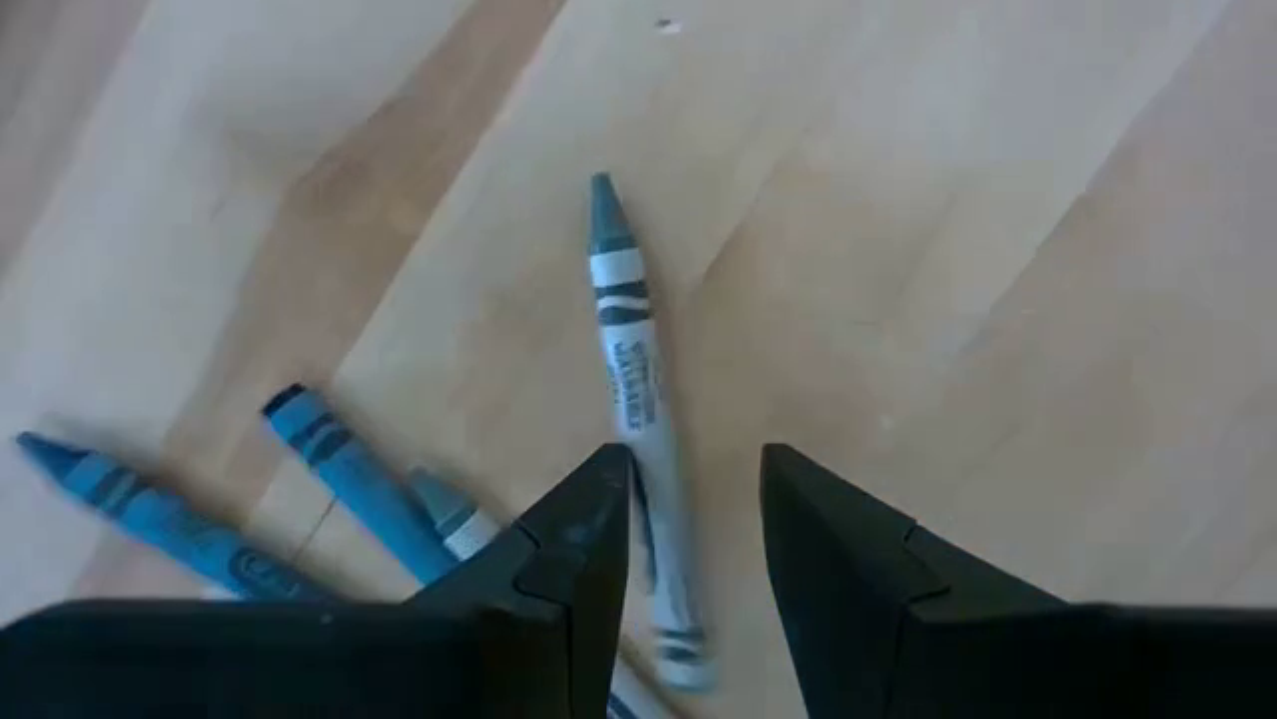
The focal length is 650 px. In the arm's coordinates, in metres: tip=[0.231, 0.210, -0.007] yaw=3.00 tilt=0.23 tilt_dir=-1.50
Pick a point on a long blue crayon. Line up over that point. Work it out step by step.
Long blue crayon: pixel (148, 510)
Spot straight below the gripper: (701, 472)
Gap right in the picture ≈ -0.095 m
Gap up in the picture ≈ -0.005 m
Picture right, in the arm's axes = (cos(yaw), sin(yaw)) = (cos(3.00), sin(3.00)) = (-0.990, 0.141)
Picture up, in the arm's axes = (-sin(yaw), cos(yaw)) = (-0.141, -0.990)
Move = gap right * picture right + gap up * picture up = -0.095 * (-0.990, 0.141) + (-0.005) * (-0.141, -0.990) = (0.095, -0.008) m
Target = tip + move = (0.231, 0.210) + (0.095, -0.008) = (0.326, 0.202) m
Length of the move = sqrt(0.095^2 + (-0.008)^2) = 0.095 m
Lined up to begin with (within 0.02 m)? 0.095 >= 0.02, so no
